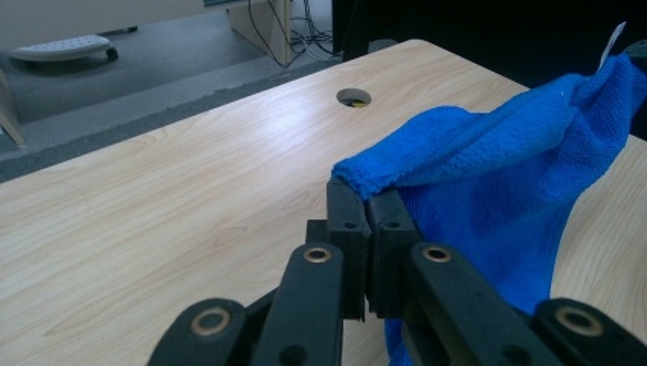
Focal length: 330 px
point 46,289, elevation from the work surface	0.0 centimeters
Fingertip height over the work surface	16.4 centimeters
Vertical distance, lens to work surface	25.1 centimeters
